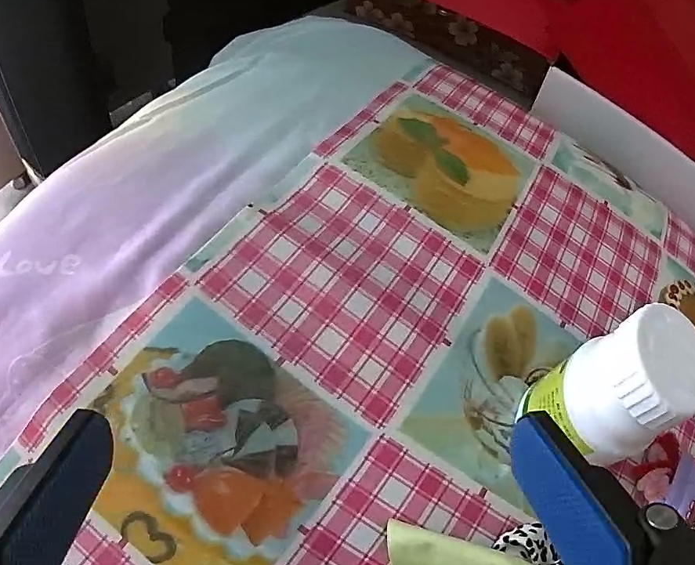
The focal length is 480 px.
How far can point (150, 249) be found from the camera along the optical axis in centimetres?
25.5

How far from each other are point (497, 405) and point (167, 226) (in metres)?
0.213

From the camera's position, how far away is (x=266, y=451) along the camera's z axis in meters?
0.214

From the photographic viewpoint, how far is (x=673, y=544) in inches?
2.34

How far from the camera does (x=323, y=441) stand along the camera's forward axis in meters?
0.223

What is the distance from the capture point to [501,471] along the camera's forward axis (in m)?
0.230

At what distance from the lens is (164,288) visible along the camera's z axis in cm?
24.3

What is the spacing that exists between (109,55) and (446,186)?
636 mm

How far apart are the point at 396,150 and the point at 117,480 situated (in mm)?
271

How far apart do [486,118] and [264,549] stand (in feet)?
1.142

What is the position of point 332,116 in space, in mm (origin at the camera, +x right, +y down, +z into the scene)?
(-10, -123, 341)

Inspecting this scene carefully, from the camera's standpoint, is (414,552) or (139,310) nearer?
(414,552)

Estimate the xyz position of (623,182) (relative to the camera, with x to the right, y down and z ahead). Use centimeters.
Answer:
(24.1, -8.6, 36.3)

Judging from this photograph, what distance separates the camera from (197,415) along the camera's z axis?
0.214m

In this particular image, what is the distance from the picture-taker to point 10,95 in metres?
0.422

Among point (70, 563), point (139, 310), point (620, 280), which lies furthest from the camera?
point (620, 280)

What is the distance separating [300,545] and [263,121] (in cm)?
27.2

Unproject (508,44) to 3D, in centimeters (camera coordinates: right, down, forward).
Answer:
(20.3, -29.1, 51.9)

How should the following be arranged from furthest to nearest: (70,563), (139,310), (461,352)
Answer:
(461,352) > (139,310) > (70,563)

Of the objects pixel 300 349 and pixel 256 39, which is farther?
pixel 256 39

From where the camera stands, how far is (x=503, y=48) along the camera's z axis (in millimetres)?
528
